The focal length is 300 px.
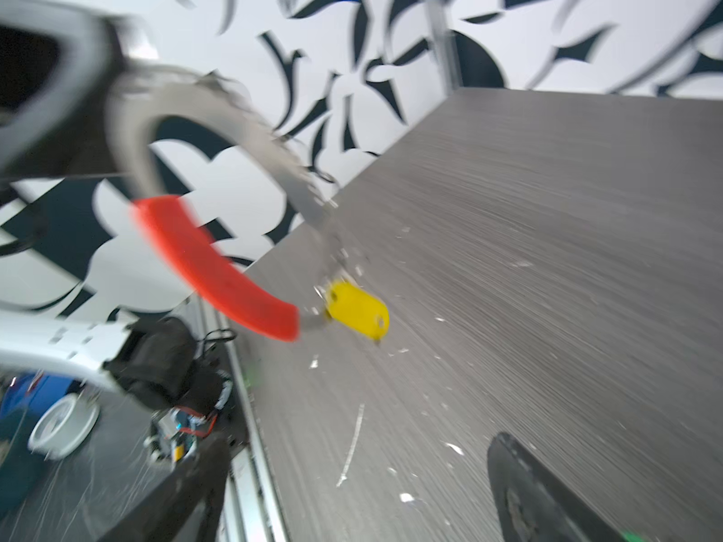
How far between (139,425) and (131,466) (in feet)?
0.20

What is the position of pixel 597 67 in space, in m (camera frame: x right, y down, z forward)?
(0.396, -0.318, 0.513)

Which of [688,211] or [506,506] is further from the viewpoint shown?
[688,211]

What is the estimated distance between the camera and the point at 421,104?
0.78m

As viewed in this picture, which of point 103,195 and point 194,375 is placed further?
point 103,195

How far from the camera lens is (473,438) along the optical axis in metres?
0.28

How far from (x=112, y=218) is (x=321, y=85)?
0.47m

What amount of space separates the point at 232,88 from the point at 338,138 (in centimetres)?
23.5

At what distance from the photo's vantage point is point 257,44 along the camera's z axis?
55.9cm

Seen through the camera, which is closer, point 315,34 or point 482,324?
point 482,324

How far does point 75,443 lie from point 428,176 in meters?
0.75

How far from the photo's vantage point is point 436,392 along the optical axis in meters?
0.32

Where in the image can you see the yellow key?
(357, 315)

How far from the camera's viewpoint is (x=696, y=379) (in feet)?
0.79

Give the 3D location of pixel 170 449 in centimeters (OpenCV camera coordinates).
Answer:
(-26.6, 23.3, 42.0)

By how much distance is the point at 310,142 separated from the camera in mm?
682

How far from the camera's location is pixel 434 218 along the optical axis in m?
0.49

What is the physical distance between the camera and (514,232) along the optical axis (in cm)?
40.4
